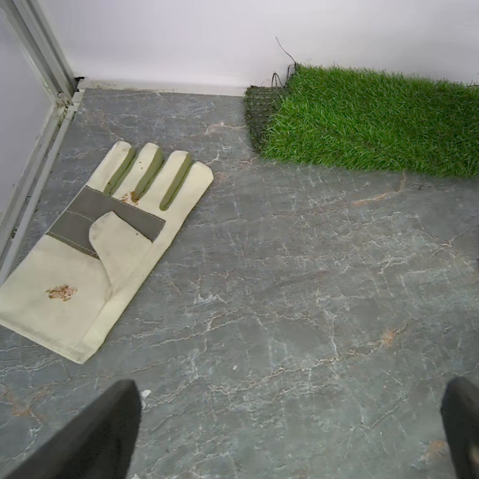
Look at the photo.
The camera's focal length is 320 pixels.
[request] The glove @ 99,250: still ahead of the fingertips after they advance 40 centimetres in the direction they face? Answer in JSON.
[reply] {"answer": false}
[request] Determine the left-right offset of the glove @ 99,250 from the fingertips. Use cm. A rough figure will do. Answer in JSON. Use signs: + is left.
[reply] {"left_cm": 21}
